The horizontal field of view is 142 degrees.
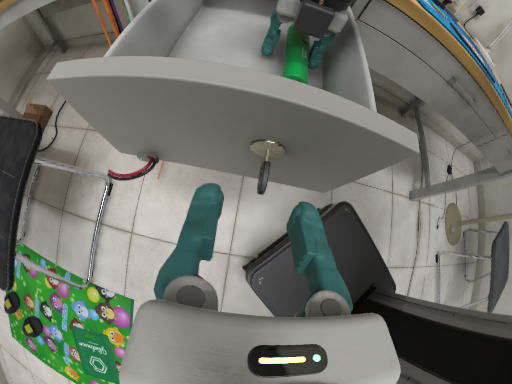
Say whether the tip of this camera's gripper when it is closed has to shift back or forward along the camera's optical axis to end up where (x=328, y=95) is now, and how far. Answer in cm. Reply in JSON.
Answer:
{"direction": "back", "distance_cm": 3.2}

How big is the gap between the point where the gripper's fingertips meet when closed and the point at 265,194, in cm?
70.4

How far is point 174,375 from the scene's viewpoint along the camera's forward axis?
27 millimetres

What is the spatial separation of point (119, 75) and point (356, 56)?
206 mm

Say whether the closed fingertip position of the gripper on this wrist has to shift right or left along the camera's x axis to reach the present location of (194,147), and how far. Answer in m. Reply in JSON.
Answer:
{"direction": "left", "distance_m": 0.049}

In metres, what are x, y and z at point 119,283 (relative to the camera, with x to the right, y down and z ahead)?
(-0.550, 0.369, 0.650)

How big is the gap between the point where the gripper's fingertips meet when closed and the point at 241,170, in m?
0.083

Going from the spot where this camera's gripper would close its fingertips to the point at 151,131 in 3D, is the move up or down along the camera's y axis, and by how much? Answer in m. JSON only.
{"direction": "up", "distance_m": 0.055}

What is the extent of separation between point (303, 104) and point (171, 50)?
241 mm

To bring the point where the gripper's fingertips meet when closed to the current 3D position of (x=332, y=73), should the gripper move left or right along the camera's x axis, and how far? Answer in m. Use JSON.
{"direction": "right", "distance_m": 0.095}

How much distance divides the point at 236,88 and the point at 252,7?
0.336 metres

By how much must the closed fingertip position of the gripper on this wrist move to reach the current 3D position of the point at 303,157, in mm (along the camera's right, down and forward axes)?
(34, -35, 21)

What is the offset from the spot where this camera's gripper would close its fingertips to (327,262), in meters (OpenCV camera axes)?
(0.033, 0.022, -0.035)

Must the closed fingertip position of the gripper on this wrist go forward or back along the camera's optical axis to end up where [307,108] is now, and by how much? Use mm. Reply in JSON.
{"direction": "back", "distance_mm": 34}

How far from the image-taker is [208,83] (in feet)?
0.267

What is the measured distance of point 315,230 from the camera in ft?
0.344

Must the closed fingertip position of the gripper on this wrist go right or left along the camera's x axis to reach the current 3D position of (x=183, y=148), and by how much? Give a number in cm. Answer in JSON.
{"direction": "left", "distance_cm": 6.1}

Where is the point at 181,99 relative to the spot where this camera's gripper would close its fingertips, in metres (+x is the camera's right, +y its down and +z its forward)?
(-0.039, -0.058, -0.028)

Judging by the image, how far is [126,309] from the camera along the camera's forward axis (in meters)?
0.631

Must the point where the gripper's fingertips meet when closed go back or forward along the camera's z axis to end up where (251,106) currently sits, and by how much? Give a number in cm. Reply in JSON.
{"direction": "back", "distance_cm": 2.8}
